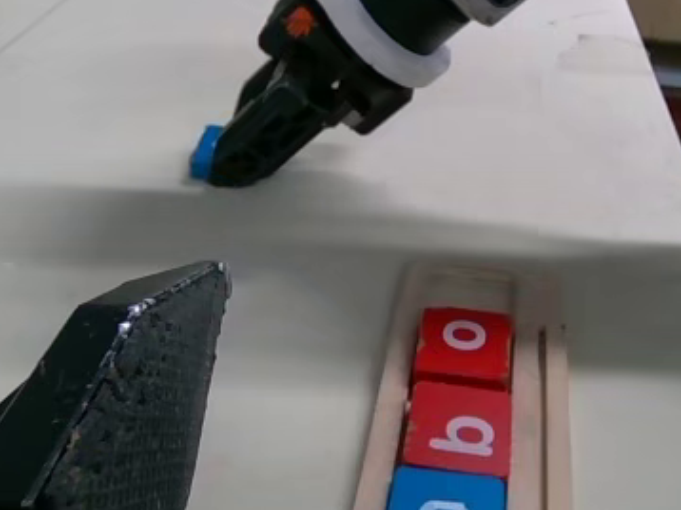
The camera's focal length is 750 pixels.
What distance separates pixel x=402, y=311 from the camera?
around 0.291 m
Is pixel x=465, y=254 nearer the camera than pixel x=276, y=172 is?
yes
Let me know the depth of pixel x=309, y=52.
around 0.309 m
